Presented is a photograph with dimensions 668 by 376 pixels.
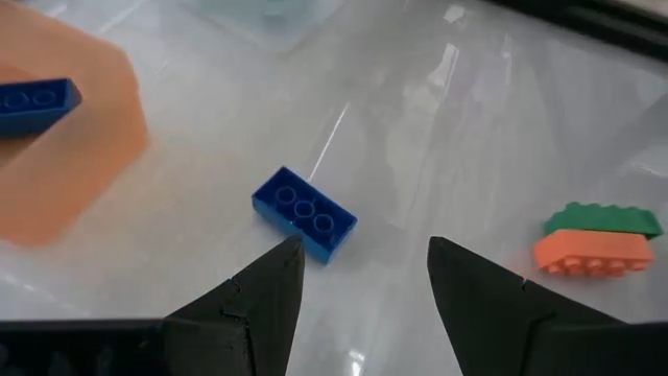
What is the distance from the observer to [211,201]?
0.238 meters

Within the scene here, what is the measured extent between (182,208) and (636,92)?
0.469 meters

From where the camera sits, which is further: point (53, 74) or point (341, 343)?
point (53, 74)

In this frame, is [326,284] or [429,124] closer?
[326,284]

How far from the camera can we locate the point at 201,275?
0.212 m

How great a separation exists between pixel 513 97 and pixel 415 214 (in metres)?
0.179

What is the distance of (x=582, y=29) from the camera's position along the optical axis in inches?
15.95

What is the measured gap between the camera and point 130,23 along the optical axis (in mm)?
315

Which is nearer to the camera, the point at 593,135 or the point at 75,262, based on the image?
the point at 75,262

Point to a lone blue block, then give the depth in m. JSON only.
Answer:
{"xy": [305, 213], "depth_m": 0.225}

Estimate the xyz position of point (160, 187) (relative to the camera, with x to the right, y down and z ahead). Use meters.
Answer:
(-0.125, -0.003, 0.238)

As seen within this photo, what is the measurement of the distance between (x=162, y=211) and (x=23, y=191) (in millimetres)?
72

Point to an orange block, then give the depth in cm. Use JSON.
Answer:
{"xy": [590, 254], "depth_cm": 22.1}

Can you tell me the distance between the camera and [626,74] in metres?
0.379

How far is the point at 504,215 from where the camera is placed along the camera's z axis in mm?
264

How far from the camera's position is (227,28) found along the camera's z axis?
0.328 metres

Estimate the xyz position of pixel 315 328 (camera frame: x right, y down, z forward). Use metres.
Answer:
(-0.013, 0.084, 0.205)

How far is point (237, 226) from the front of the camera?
232mm

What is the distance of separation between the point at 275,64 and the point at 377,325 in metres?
0.241
